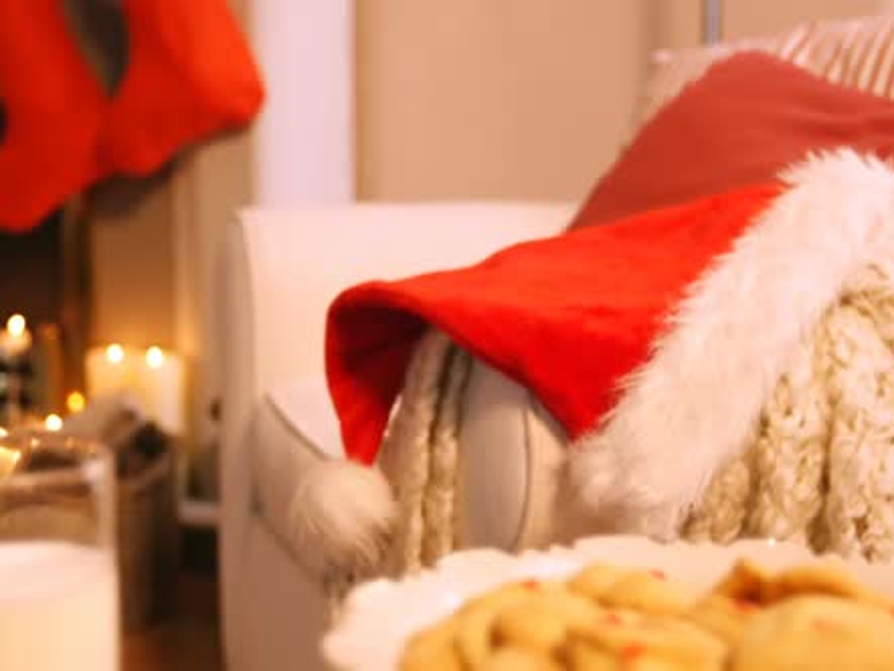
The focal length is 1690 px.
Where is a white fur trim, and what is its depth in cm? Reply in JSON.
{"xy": [735, 344], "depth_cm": 87.7}
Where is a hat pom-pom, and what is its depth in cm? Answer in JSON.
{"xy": [344, 512], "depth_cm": 97.7}
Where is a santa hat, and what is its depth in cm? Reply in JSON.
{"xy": [617, 344], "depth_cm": 89.6}
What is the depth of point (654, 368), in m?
0.880
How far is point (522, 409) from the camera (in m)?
0.905
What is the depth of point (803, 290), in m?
0.894
